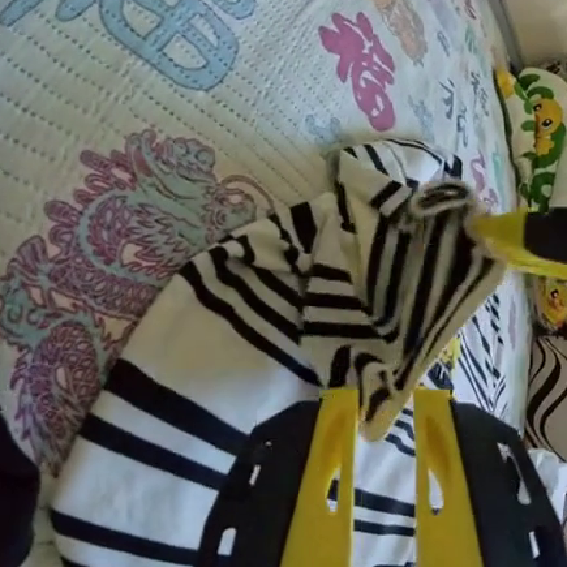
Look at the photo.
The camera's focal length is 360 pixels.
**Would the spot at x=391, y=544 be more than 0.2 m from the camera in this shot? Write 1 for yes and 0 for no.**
1

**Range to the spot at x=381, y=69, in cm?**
Depth: 36.8 cm.

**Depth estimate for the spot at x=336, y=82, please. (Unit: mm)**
I'd say 303 mm.

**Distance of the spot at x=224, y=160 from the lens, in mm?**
211 mm.

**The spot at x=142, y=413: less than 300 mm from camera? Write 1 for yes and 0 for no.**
1

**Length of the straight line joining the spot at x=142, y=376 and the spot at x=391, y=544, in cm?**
approx 27.9 cm

